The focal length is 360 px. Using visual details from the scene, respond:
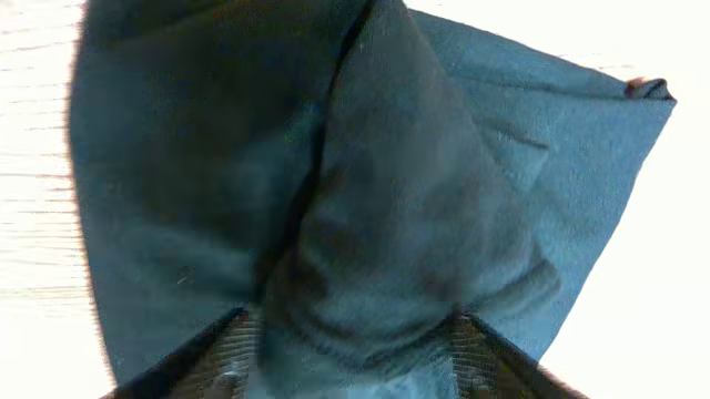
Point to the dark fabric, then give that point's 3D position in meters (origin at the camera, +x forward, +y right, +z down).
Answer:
[377, 200], at (0.115, 0.007, 0.000)

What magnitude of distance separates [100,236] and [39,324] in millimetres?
81

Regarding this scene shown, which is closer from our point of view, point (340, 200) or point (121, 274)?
point (340, 200)

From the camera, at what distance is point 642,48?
15.1 cm

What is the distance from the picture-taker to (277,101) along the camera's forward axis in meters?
0.13

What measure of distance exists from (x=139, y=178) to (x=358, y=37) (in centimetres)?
9.8

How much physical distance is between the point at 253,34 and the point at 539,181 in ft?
0.41

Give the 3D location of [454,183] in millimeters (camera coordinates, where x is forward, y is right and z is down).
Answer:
(122, 33, -6)

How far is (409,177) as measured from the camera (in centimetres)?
11.4

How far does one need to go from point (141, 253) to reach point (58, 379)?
0.411ft

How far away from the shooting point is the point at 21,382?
0.20 meters

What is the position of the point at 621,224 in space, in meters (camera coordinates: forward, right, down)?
(0.192, 0.143, 0.013)

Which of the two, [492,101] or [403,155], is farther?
[492,101]

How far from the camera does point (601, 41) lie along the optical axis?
0.15 m

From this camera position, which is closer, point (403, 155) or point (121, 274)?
point (403, 155)

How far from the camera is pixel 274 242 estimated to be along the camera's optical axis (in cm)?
14.1

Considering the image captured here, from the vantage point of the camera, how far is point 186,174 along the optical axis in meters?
0.14

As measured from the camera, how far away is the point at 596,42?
0.15 meters
